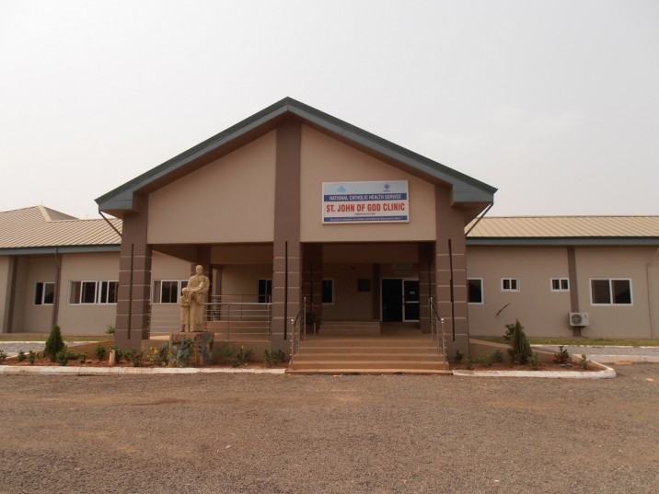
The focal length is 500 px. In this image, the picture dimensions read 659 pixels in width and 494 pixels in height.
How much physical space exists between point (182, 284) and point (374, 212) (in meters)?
10.5

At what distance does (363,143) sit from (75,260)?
14626 mm

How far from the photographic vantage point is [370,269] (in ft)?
63.7

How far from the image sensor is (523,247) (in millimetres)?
19469

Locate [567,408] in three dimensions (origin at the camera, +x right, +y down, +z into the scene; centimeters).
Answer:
(378, 257, 795)

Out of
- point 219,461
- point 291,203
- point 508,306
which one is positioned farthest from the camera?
point 508,306

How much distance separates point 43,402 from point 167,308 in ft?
40.3

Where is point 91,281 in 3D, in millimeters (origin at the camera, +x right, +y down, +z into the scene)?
(-9963, 1426, 20969)

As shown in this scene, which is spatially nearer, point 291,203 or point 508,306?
point 291,203

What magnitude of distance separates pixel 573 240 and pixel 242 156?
1294cm

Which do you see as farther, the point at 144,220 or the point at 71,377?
the point at 144,220

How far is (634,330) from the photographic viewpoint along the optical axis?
18656mm

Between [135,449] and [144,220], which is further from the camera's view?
[144,220]

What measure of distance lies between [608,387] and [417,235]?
18.4ft

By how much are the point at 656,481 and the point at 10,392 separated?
10.2 m

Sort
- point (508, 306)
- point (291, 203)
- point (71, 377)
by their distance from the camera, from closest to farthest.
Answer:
point (71, 377) → point (291, 203) → point (508, 306)

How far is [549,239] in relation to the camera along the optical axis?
19.1 m

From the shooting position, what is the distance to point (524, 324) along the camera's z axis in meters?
19.2

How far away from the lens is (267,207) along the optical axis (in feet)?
44.8

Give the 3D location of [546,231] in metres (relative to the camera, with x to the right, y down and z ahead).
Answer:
(8.70, -0.63, 20.11)

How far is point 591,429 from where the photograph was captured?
6.78 meters

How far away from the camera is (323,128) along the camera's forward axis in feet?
43.7

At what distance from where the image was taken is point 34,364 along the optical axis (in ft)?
39.7
